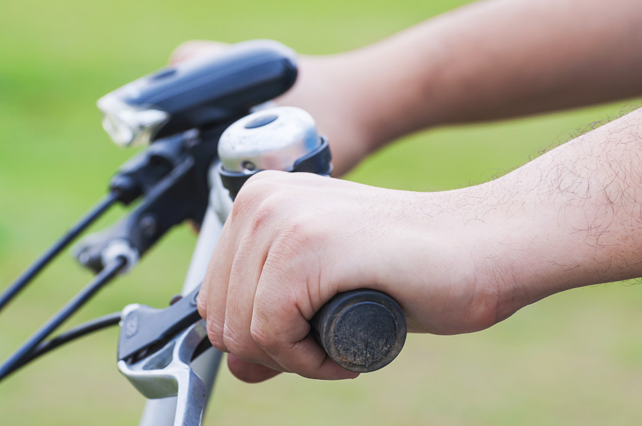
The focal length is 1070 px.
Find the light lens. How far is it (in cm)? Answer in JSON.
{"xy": [130, 120], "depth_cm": 53.0}
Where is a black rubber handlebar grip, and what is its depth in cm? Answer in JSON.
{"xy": [360, 329], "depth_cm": 37.2}
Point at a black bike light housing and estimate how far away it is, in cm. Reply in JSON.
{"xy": [198, 92], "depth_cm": 53.8}
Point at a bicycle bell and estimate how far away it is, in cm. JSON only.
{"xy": [272, 146], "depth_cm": 42.7}
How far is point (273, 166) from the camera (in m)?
0.429
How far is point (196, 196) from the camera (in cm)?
57.8
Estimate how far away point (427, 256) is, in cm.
37.9
